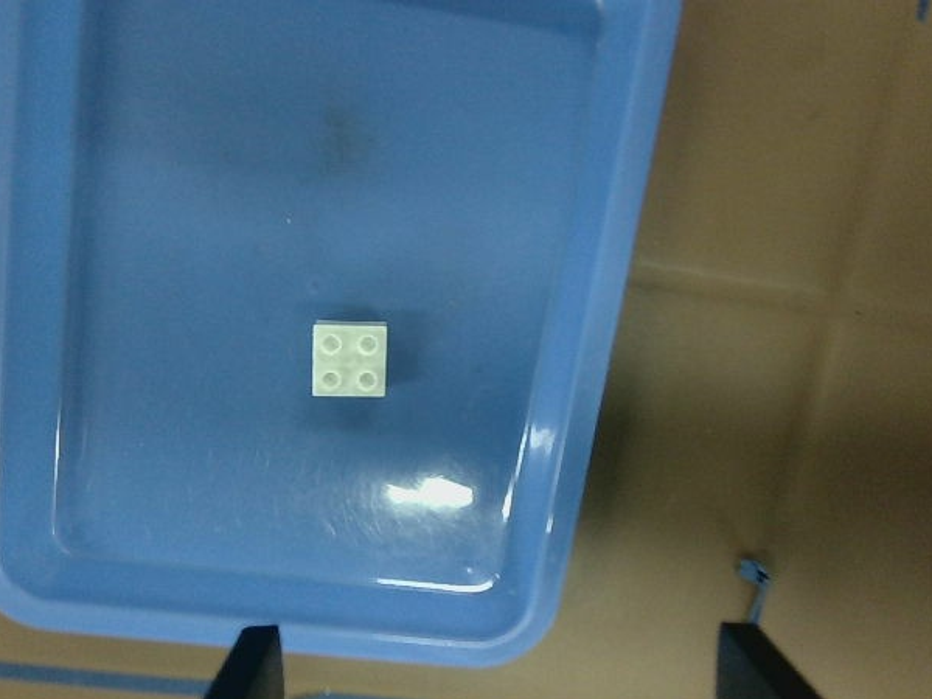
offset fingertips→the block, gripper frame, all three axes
Approximately 2 inches left, 2 inches up and 6 inches forward.

